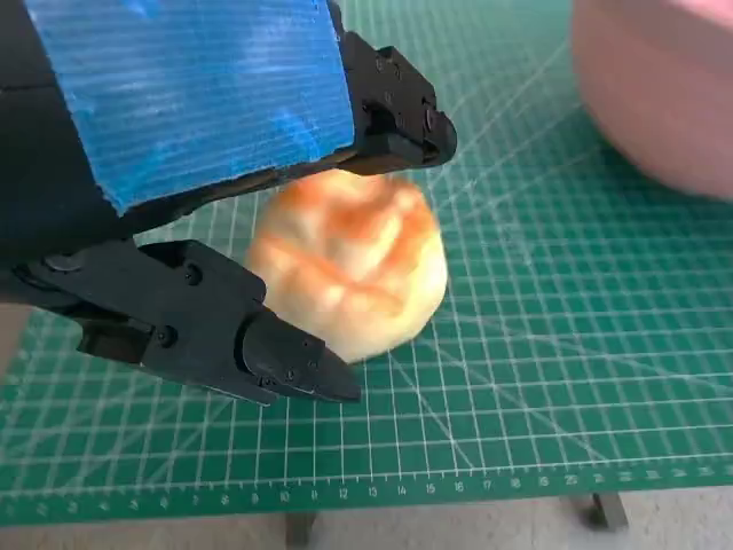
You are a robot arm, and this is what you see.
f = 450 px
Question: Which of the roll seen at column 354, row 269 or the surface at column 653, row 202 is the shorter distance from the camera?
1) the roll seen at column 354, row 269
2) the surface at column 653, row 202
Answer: 1) the roll seen at column 354, row 269

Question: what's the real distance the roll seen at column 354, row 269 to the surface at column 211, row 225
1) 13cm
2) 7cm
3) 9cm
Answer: 3) 9cm

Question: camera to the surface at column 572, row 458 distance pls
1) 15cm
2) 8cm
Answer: 1) 15cm

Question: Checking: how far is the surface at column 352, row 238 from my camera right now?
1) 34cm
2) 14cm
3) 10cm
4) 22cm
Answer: 2) 14cm

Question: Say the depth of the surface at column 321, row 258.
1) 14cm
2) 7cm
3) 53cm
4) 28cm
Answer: 1) 14cm

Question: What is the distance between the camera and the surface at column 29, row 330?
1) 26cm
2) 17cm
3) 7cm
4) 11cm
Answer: 2) 17cm

